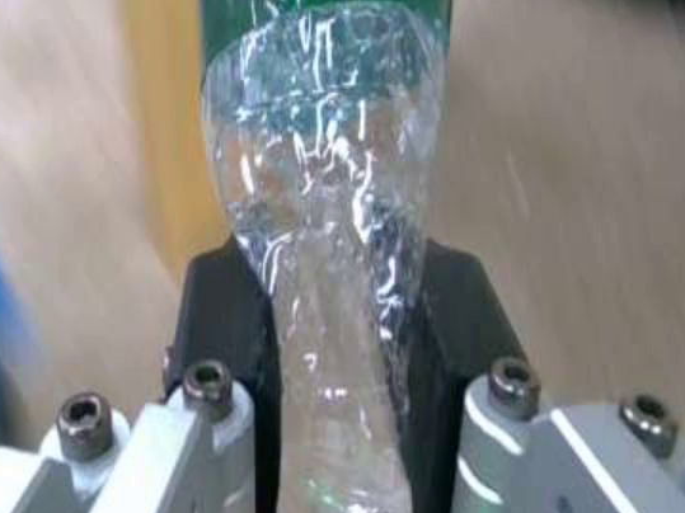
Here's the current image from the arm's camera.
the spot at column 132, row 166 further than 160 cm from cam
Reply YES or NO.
NO.
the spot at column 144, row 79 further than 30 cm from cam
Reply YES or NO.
YES.
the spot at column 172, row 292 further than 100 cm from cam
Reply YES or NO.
NO.
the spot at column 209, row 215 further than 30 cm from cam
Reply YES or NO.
YES.
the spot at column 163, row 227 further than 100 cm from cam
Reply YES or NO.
NO.
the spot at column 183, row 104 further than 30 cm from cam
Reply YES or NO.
YES.
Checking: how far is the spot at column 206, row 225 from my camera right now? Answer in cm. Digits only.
54.4
